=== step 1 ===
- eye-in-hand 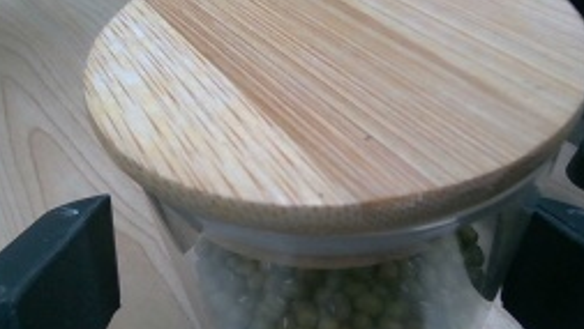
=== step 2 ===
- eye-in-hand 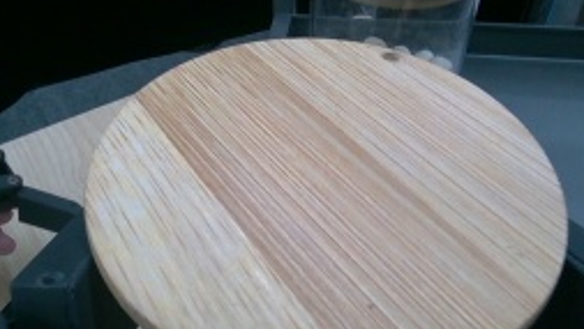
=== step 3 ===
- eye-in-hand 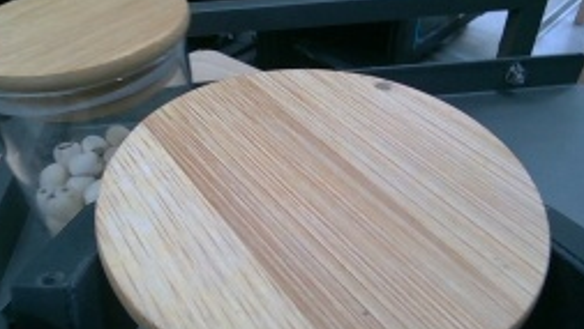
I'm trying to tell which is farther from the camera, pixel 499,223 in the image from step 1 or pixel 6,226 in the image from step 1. Pixel 6,226 in the image from step 1
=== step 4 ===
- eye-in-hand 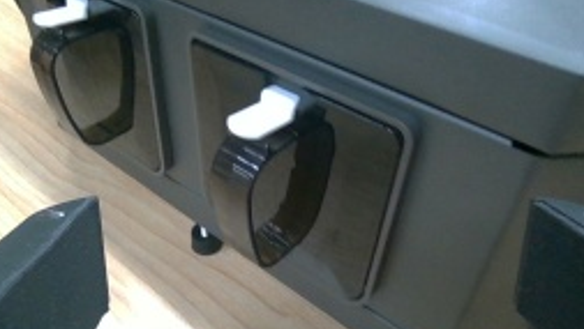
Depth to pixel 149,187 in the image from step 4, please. About 274 mm
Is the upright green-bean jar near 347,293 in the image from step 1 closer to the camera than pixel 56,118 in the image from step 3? Yes
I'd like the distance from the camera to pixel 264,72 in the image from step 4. About 152 mm
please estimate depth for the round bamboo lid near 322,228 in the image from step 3 About 65 mm
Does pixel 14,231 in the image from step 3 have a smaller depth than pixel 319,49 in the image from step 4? No
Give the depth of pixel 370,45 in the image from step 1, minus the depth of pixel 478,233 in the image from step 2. 27 mm
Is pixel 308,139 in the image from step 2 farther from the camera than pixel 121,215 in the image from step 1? No
